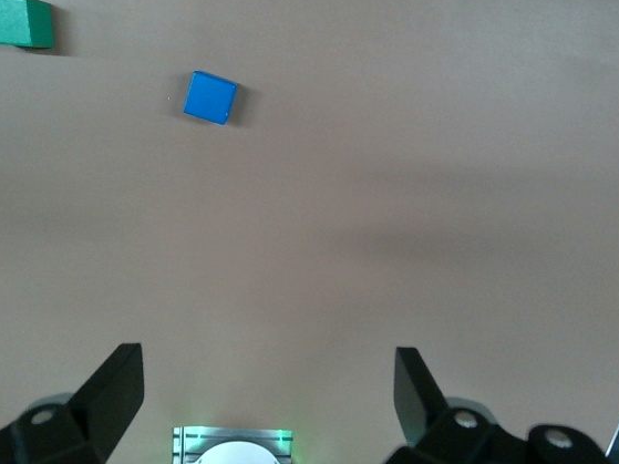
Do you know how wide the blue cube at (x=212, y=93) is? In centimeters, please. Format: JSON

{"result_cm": 5}

